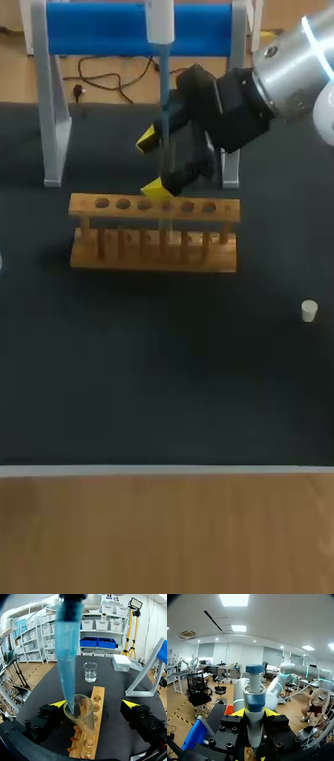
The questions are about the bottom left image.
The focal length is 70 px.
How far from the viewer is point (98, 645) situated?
5.085 ft

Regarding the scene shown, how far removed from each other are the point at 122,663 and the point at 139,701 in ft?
0.798

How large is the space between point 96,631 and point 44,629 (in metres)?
1.519

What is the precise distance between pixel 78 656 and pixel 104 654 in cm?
136.8

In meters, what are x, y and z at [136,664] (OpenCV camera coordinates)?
(0.398, -0.101, 0.440)

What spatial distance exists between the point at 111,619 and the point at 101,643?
805 millimetres

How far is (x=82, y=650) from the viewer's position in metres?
1.990

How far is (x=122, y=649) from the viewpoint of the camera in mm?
1529

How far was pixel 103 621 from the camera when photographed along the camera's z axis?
1126 mm

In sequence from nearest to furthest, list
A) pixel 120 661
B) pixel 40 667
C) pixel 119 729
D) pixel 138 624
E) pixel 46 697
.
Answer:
pixel 119 729
pixel 46 697
pixel 120 661
pixel 138 624
pixel 40 667

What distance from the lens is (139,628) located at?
4.311 ft

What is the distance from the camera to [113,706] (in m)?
0.248

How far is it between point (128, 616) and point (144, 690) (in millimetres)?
1723

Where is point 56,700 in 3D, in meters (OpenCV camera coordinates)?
(-0.119, 0.097, 0.292)

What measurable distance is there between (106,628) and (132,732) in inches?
66.31

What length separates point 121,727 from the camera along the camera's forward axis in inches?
6.88

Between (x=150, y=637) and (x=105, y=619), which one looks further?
(x=150, y=637)

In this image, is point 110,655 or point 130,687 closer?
point 130,687

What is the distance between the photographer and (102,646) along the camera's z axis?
5.047 feet

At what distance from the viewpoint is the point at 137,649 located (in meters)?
1.745

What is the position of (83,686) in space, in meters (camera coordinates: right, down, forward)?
(0.000, 0.043, 0.346)

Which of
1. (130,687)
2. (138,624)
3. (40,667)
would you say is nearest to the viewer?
(130,687)
